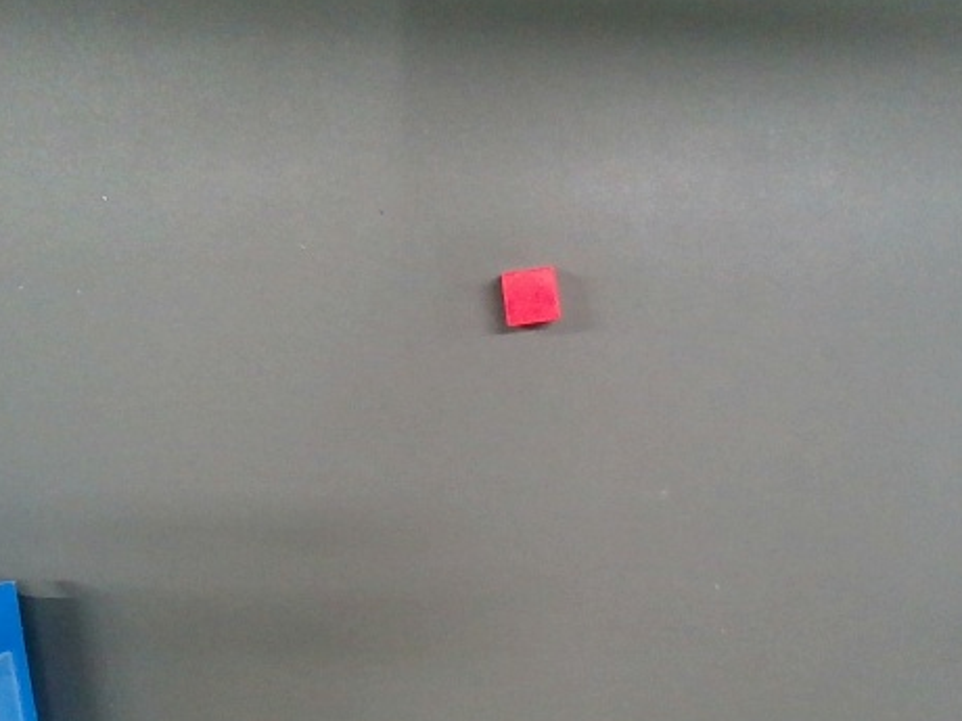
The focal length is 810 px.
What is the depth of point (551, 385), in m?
0.588
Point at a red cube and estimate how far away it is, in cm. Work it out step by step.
Location: (530, 289)
Endpoints: (527, 270), (534, 324)
Size in pixels = sqrt((534 - 527)^2 + (324 - 270)^2) = 54 px
Real size ≈ 3.6 cm
Distance = focal length * real size / size in pixels = 810 * 3.6 / 54 = 54.0 cm
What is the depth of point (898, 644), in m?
0.625
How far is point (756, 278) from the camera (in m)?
0.567
